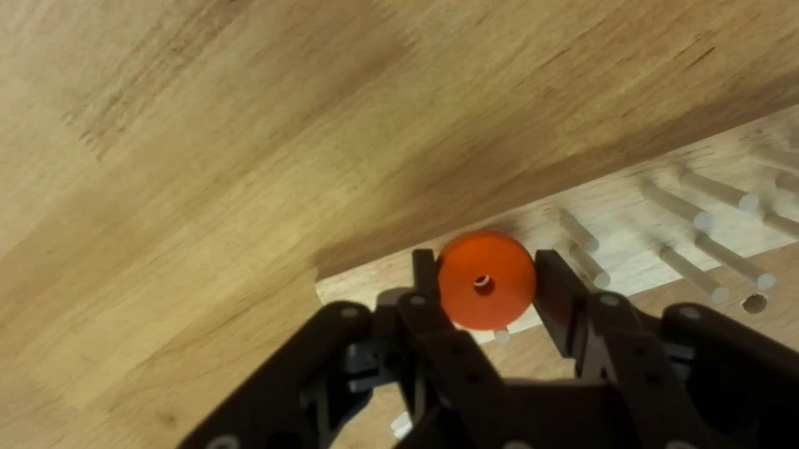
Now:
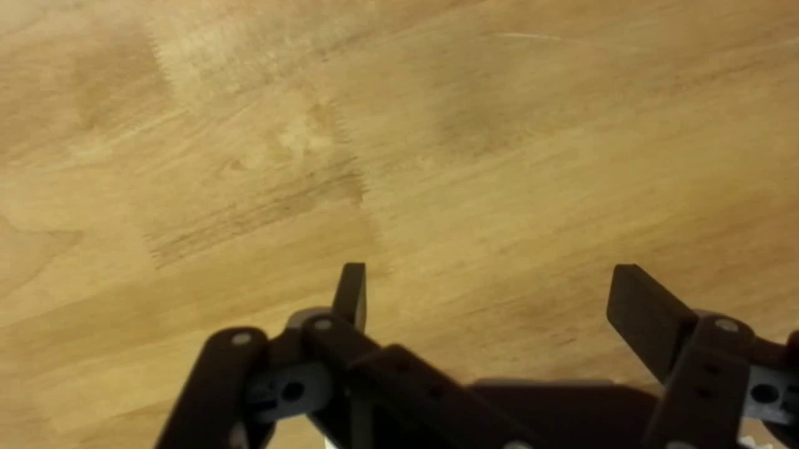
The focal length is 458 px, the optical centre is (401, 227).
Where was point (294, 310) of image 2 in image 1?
[296, 152]
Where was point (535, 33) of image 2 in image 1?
out of view
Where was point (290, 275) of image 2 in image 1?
[273, 103]
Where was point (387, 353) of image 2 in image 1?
on the gripper
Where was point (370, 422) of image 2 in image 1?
on the gripper
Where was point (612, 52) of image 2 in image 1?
out of view
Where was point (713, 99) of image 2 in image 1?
out of view
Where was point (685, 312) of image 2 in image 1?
on the gripper
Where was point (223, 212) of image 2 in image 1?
[149, 41]
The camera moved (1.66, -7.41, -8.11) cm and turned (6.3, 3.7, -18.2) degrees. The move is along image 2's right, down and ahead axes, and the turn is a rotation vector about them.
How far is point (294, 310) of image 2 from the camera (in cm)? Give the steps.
Same point in image 1: (296, 152)
Lens distortion: small
Without the rotation = (296, 152) rotated by (-6.3, -3.7, 18.2) degrees = (288, 168)
Disparity in y = 168 - 310 = -142 px
Pixels from centre = 168 - 227 = -59 px
Depth = (focal length · move down - pixels from centre · move ahead) / disparity = (458 · (-7.41) - (-59) · (-8.11)) / (-142) = (-3393.78 - 478.49) / (-142) = -3872.27 / (-142) = 27.3 cm
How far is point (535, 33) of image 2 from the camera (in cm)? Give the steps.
Same point in image 1: out of view, so can't triangulate
Depth by eye ≈ 23.7 cm
